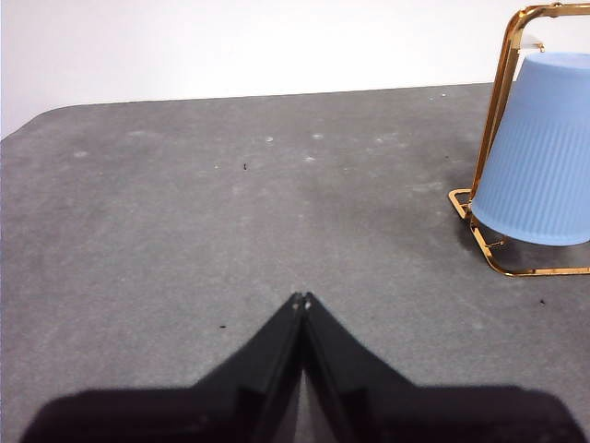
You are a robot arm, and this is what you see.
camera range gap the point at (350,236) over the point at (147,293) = 5.1 cm
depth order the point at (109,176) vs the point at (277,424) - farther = the point at (109,176)
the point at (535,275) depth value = 31.2 cm
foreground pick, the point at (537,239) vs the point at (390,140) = the point at (537,239)
